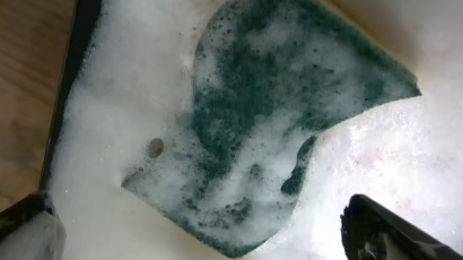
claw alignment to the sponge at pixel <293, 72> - Right 4.1 cm, up 0.8 cm.
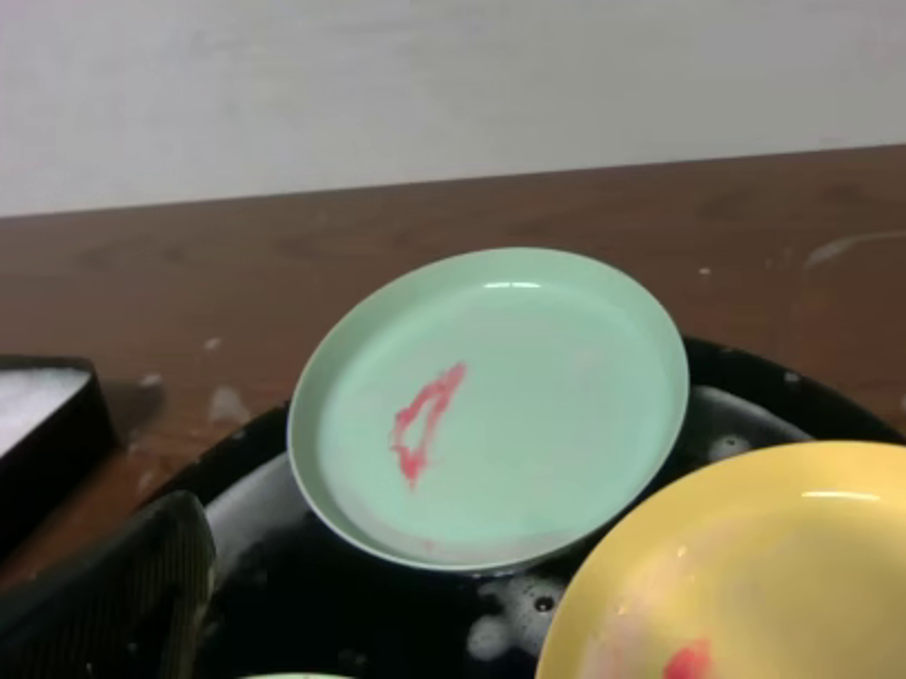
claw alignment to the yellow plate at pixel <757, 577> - Right 7.6 cm, down 13.6 cm.
